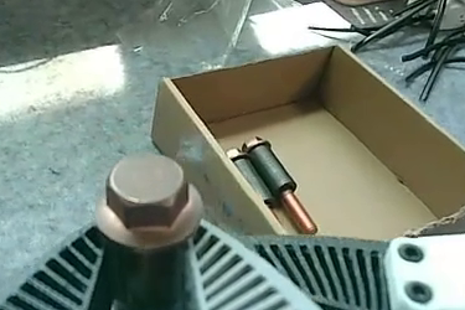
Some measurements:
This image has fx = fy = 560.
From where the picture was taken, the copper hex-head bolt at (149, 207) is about 10.6 cm away.
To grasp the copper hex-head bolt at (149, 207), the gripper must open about 2.0 cm.
